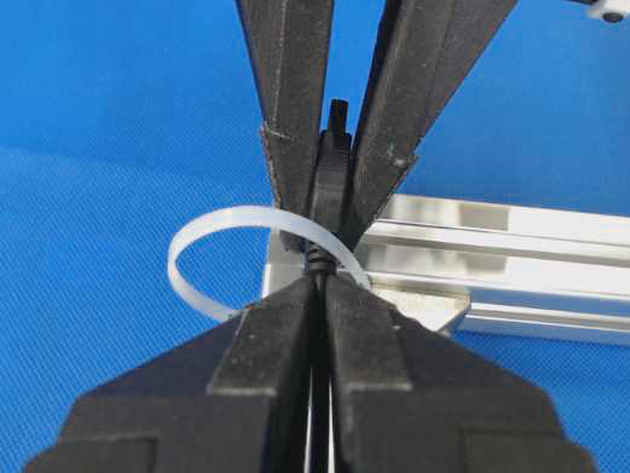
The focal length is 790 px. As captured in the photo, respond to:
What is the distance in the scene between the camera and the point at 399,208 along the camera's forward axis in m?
0.225

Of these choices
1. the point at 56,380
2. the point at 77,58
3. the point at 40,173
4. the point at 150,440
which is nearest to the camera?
the point at 150,440

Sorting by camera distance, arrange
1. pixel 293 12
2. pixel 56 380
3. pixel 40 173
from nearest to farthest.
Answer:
pixel 293 12 → pixel 56 380 → pixel 40 173

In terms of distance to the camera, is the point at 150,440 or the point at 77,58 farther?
the point at 77,58

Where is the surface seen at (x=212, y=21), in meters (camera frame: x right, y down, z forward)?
(-0.039, -0.082, 0.303)

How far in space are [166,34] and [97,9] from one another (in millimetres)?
29

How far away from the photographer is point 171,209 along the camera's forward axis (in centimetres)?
25.3

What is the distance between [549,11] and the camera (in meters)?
0.326

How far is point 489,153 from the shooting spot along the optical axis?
0.280m

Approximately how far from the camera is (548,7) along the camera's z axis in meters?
0.328

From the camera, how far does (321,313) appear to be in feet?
0.471

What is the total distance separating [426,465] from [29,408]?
163mm

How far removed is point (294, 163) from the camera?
0.157m

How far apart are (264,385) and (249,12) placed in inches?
2.95

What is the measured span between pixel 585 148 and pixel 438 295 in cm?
10.7

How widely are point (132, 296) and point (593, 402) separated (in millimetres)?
140

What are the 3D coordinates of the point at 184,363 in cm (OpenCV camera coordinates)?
(-1.7, 1.7, 10.2)

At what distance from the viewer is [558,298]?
216 mm

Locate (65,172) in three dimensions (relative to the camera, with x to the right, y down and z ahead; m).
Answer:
(-0.081, -0.021, 0.257)

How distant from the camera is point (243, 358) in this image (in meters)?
0.105

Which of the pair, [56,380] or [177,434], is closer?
[177,434]

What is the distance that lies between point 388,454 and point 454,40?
0.089 m
